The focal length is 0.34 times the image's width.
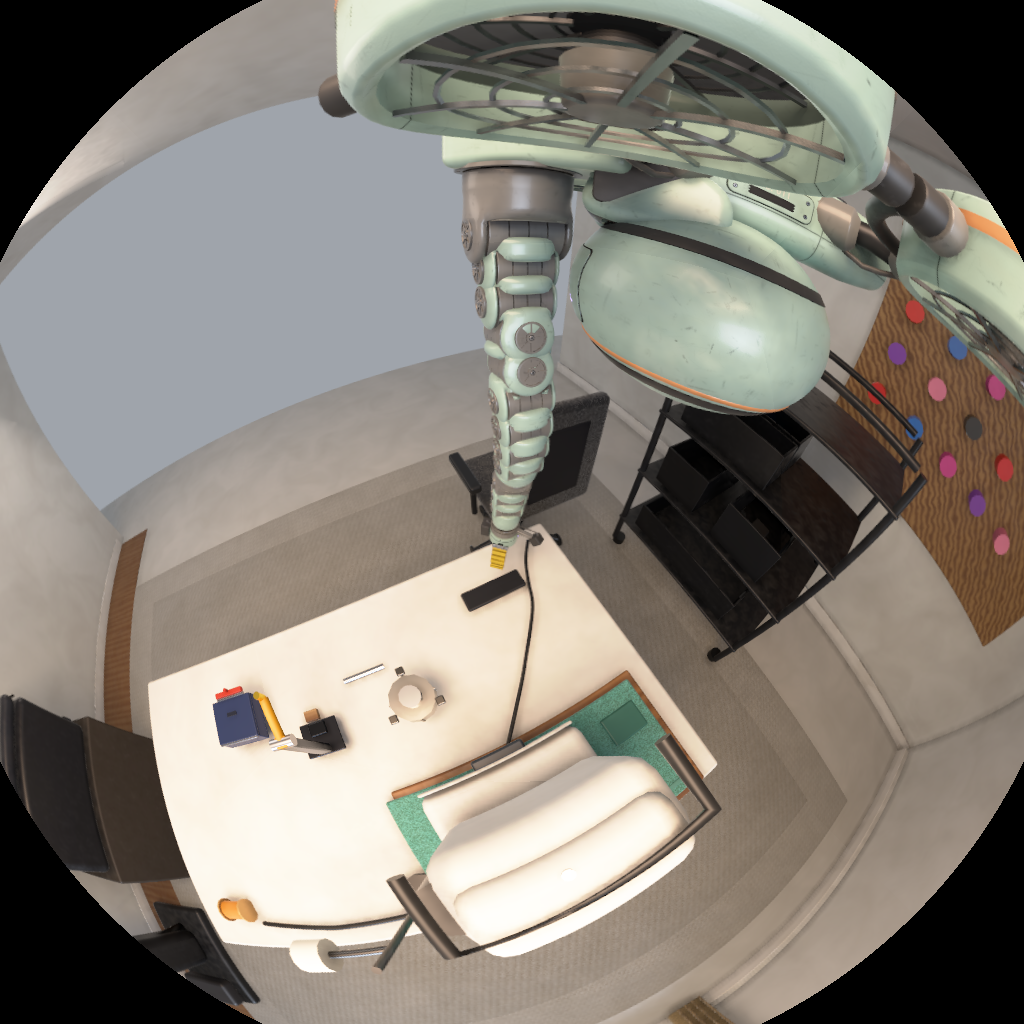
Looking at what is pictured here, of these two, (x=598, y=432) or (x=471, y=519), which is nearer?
(x=598, y=432)

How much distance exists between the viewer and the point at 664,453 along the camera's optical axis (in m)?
2.491

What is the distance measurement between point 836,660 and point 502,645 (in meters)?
2.299

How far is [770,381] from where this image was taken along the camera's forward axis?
0.768 ft

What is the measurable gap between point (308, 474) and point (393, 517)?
2.956ft

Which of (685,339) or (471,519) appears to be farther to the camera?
(471,519)

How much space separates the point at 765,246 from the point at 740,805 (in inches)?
79.30

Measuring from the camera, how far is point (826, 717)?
45.44 inches

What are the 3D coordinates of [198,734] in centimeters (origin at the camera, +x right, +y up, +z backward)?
(-92.1, -65.4, -54.8)

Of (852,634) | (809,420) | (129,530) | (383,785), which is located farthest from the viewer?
(129,530)

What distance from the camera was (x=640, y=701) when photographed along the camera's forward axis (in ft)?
2.348

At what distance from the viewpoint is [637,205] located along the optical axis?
0.223 metres

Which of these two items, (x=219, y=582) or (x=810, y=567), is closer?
(x=810, y=567)

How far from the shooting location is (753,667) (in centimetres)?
142.1

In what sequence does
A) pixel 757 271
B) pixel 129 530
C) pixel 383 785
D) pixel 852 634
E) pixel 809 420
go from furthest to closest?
pixel 129 530
pixel 852 634
pixel 809 420
pixel 383 785
pixel 757 271

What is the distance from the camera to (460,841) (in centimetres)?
27.9

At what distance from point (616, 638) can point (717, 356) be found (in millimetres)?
789

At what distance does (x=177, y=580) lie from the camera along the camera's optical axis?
1.573 metres

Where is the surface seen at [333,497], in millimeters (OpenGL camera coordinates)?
(-1205, 98, -2105)

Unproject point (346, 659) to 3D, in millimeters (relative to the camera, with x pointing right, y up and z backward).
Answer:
(-441, -393, -784)

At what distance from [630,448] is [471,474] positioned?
1.648 metres

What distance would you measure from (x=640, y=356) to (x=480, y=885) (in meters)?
0.581

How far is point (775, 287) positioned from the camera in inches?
7.32
